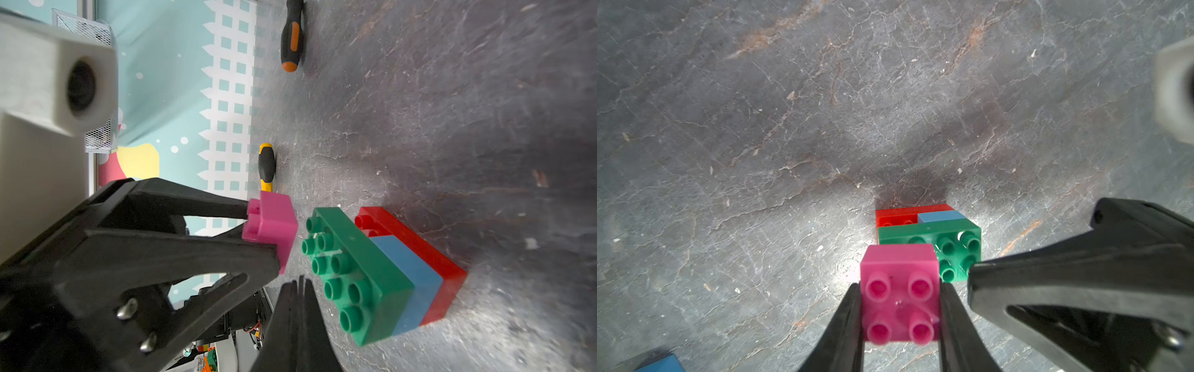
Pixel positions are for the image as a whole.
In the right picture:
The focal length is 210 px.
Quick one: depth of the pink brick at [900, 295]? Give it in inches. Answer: 3.2 inches
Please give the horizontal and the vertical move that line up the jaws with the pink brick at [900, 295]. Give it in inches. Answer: right by 0.0 inches; up by 0.5 inches
